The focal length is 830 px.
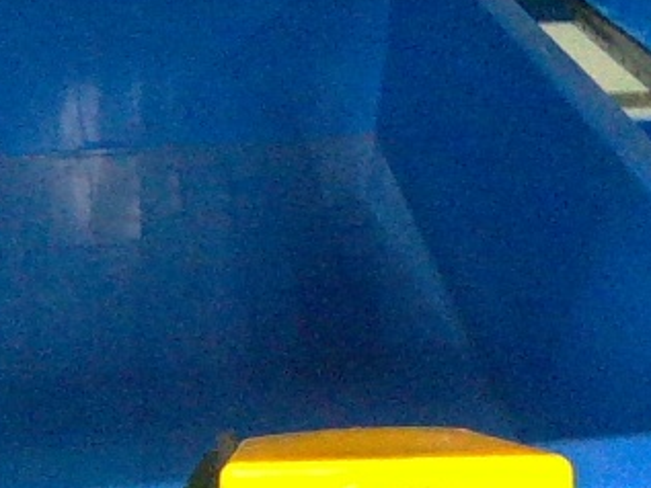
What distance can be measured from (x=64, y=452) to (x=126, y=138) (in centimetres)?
29.4

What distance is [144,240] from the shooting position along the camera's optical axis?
55.7 centimetres

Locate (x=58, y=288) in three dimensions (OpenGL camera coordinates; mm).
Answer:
(-170, -28, -516)

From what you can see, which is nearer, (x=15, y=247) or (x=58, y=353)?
(x=58, y=353)

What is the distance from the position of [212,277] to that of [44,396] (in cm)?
13.3

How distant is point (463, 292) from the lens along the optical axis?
1.610 ft

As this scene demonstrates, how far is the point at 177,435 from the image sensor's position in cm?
42.7

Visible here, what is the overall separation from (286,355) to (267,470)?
0.41 m

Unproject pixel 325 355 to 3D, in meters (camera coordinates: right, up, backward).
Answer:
(-0.001, -0.065, -0.477)

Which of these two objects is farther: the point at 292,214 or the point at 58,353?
the point at 292,214

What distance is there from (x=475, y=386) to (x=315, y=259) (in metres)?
0.14

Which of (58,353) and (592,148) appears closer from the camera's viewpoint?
(592,148)

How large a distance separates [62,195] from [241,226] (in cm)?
13.5

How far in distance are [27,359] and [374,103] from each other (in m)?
0.33

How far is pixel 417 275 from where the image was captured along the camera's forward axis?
0.54 m

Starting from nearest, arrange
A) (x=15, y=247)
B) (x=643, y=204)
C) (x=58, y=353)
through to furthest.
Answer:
(x=643, y=204), (x=58, y=353), (x=15, y=247)

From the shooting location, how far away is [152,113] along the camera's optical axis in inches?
24.89

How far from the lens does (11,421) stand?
428 mm

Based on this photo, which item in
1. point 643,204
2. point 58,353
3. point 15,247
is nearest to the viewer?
point 643,204

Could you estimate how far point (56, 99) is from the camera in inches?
24.16

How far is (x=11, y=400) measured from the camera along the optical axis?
1.441ft

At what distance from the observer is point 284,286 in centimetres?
52.5

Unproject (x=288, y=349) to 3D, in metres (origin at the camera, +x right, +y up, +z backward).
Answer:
(-0.023, -0.062, -0.481)
